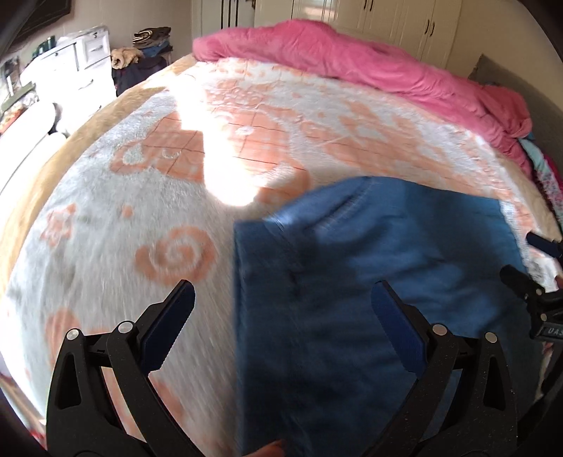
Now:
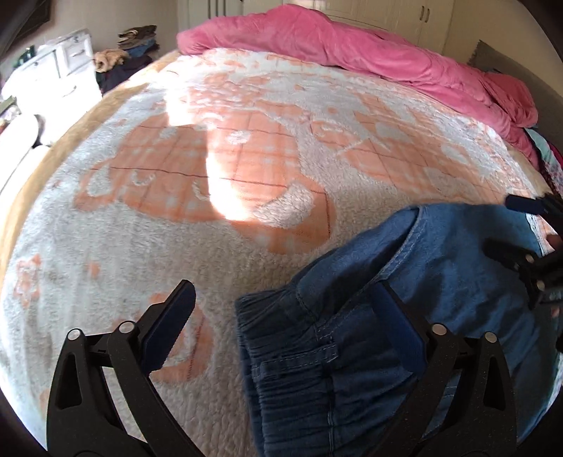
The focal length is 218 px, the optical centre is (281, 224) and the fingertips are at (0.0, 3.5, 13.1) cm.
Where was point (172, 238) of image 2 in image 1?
[193, 191]
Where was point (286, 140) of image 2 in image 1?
[281, 134]
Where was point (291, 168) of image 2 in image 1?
[282, 152]
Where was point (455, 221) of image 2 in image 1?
[411, 193]
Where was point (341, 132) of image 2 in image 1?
[325, 130]
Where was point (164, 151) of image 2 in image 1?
[187, 136]
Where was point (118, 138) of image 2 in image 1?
[146, 125]
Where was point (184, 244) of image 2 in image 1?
[201, 195]
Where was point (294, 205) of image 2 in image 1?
[281, 175]
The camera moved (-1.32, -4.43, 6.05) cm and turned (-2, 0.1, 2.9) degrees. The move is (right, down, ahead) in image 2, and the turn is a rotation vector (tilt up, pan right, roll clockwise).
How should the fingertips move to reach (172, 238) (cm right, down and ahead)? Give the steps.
Match in image 1: (193, 191)
Lens distortion: too large to triangulate
Depth ≈ 13.8 cm
Right of the camera ≈ -7.6 cm
Down from the camera ≈ 1.0 cm
Offset = (right, down, depth) − fingertips = (-7.6, 1.0, 13.8) − (0.0, 3.5, 13.1) = (-7.6, -2.5, 0.7) cm
Between the fingers? no
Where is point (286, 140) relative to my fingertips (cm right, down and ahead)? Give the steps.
Match in image 1: (281, 134)
Lens distortion: too large to triangulate
Depth ≈ 21.2 cm
Right of the camera ≈ 0.6 cm
Down from the camera ≈ -8.6 cm
Offset = (right, down, depth) − fingertips = (0.6, -8.6, 21.2) − (0.0, 3.5, 13.1) = (0.6, -12.1, 8.1) cm
Between the fingers? no
